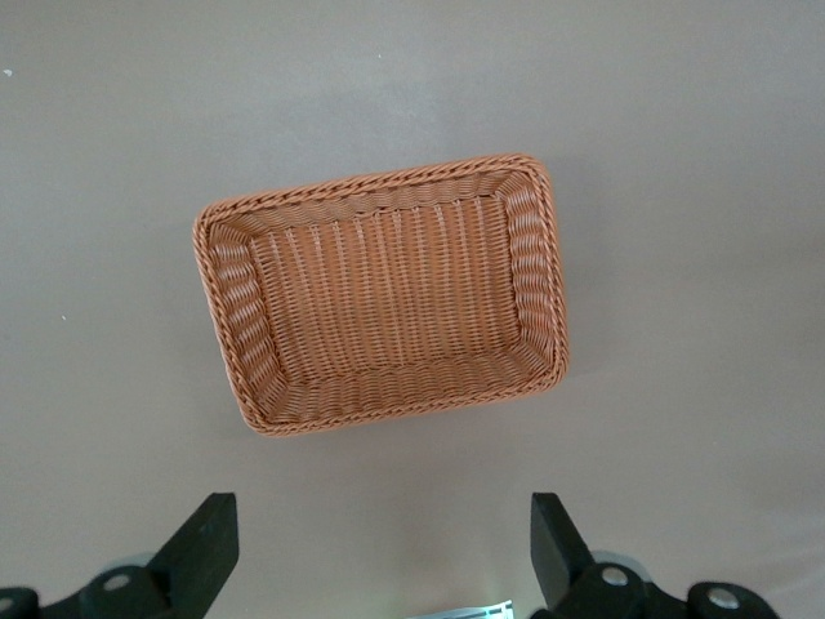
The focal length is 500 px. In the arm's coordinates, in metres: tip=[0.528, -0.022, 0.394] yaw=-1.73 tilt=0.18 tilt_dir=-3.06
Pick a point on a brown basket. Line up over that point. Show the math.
Brown basket: pixel (374, 297)
Where the gripper would land: (390, 278)
Offset right in the picture ≈ -0.018 m
Offset up in the picture ≈ -0.020 m
Picture right, in the arm's axes = (cos(yaw), sin(yaw)) = (cos(-1.73), sin(-1.73)) = (-0.159, -0.987)
Picture up, in the arm's axes = (-sin(yaw), cos(yaw)) = (0.987, -0.159)
Move = offset right × picture right + offset up × picture up = -0.018 × (-0.159, -0.987) + (-0.020) × (0.987, -0.159) = (-0.017, 0.021) m
Goal = tip + move = (0.528, -0.022) + (-0.017, 0.021) = (0.511, -0.001) m
Distance to move = √((-0.017)² + 0.021²) = 0.027 m
Lined up before the move (within 0.02 m)? 0.027 ≥ 0.02, so no
